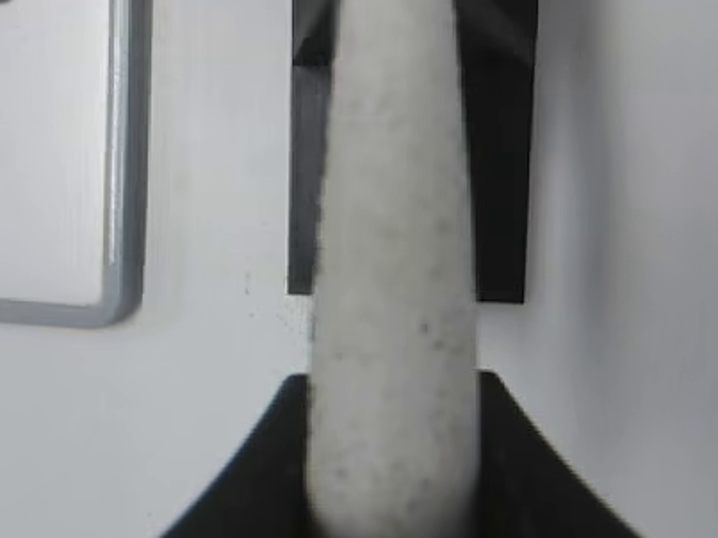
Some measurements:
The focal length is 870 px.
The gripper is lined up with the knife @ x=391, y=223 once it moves 0.001 m left and 0.040 m up.
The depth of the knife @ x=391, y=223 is 0.088 m.
